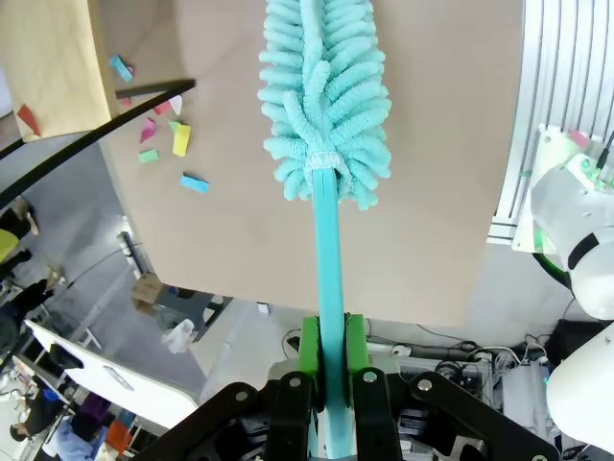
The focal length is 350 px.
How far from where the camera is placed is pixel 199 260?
61.5cm

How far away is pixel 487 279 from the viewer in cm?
153.5

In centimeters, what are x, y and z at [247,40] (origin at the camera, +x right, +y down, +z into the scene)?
(-7.7, -23.2, 36.5)

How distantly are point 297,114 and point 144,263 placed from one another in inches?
93.35

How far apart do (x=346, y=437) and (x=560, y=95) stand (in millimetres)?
557

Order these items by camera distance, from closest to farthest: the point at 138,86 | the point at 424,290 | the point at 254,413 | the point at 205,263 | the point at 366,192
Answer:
1. the point at 254,413
2. the point at 366,192
3. the point at 138,86
4. the point at 424,290
5. the point at 205,263

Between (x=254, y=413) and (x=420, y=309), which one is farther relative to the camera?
(x=420, y=309)

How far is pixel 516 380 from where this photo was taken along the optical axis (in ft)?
5.378

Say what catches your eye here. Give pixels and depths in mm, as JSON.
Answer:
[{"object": "duster handle", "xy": [330, 258], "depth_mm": 133}]

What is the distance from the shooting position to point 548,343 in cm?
162.6

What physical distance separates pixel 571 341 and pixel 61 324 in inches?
194.48

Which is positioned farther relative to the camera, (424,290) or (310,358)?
(424,290)

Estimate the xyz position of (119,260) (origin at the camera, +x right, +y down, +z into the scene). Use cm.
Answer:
(-138.6, 17.3, 224.9)

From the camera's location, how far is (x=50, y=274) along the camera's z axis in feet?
9.129

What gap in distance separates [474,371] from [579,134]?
5.412 feet

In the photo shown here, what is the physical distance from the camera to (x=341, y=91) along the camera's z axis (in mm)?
136

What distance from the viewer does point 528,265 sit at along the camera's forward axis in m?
1.428

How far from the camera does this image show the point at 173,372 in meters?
3.119
